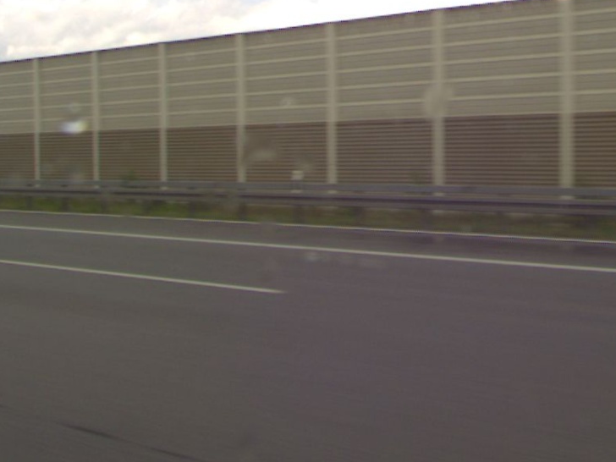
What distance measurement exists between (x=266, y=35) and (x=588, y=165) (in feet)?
40.2

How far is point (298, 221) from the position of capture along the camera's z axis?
72.1 ft

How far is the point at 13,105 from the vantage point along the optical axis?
38.2 m

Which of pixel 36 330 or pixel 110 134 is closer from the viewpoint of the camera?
pixel 36 330

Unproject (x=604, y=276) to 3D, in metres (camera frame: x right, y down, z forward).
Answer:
(3.95, 0.60, 10.72)

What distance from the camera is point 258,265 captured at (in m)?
12.7

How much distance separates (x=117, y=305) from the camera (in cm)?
932

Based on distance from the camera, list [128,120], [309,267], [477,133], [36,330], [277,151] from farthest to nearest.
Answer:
[128,120] > [277,151] > [477,133] > [309,267] > [36,330]

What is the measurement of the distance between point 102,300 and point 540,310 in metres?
4.75

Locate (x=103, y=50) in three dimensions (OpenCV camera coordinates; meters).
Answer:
(-7.84, -6.84, 33.67)

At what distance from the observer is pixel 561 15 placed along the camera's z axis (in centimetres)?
2086

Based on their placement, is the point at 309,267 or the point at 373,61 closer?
the point at 309,267

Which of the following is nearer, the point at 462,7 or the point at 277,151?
the point at 462,7

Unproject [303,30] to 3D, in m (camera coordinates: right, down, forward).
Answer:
(-0.12, -6.25, 26.86)

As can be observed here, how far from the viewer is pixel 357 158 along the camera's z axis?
25.6 m

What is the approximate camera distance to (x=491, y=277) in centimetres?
1079

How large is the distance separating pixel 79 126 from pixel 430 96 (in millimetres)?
16956

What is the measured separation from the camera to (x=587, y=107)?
20.6m

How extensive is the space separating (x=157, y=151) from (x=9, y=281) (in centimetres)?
2072

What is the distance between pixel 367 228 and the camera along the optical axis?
67.0 feet

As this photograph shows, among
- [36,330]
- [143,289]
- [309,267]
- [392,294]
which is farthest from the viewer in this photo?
[309,267]

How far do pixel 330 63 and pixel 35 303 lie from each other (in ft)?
58.1

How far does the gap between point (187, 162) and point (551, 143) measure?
47.0 ft
